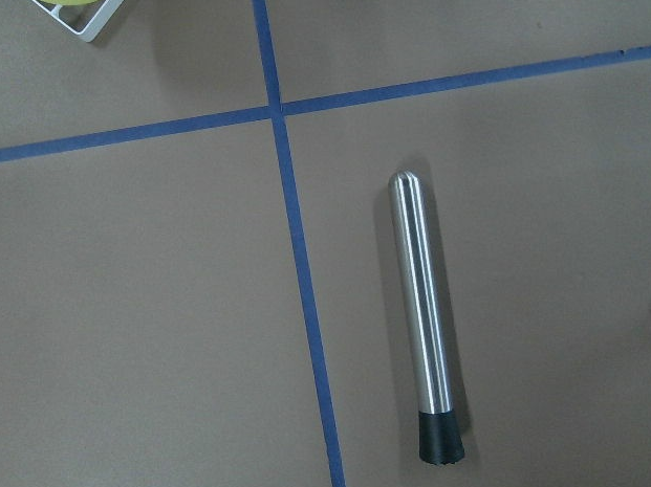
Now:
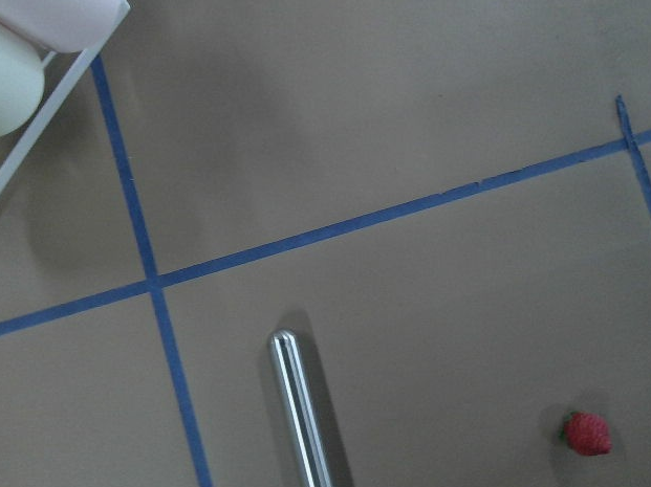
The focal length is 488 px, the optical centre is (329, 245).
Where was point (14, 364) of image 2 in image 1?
[128, 174]
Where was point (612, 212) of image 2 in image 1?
out of view
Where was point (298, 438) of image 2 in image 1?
[411, 278]
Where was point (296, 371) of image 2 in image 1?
[416, 212]
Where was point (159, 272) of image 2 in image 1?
[283, 100]
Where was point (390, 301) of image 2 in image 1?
[515, 160]
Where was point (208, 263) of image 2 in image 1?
[333, 97]
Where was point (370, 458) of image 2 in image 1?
[475, 314]
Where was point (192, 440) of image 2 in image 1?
[299, 272]
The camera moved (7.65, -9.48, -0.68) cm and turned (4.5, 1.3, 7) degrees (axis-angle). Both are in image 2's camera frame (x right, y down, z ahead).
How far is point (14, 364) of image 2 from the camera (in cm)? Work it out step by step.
Match in image 1: (128, 174)
Lens distortion: small
Without the rotation = (128, 174) rotated by (-4.5, -1.3, -7) degrees = (111, 238)
Disparity in y = 238 - 364 = -126 px
Pixels from centre = 238 - 245 = -7 px
Depth = (focal length * move down - pixels from centre * move ahead) / disparity = (488 * (-9.48) - (-7) * (-0.68)) / (-126) = (-4626.24 - 4.76) / (-126) = -4631 / (-126) = 36.8 cm
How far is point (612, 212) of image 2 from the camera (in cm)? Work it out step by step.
Match in image 1: out of view, so can't triangulate
Estimated depth: about 39.6 cm
